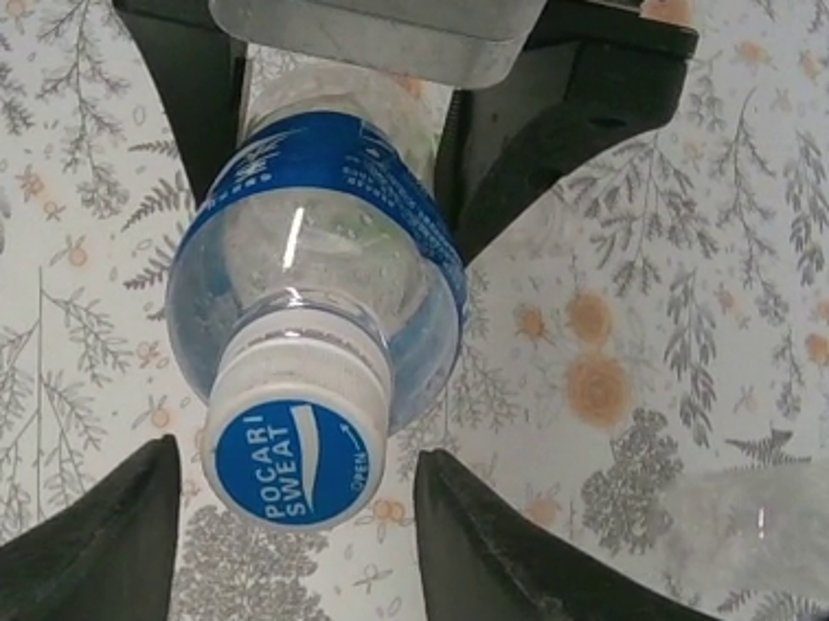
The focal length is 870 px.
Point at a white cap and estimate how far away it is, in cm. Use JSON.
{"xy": [299, 393], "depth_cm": 13.0}
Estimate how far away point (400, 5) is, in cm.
10.4
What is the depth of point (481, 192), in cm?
20.5
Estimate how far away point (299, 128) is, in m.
0.185
